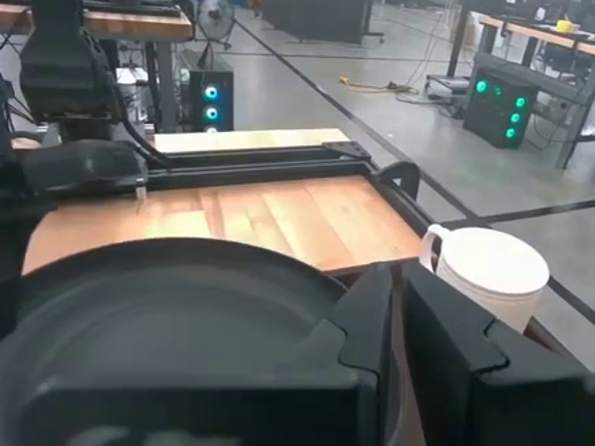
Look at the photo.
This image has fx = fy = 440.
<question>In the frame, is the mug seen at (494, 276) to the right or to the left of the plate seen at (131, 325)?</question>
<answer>right</answer>
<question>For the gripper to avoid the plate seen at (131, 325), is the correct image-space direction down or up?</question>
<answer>up</answer>
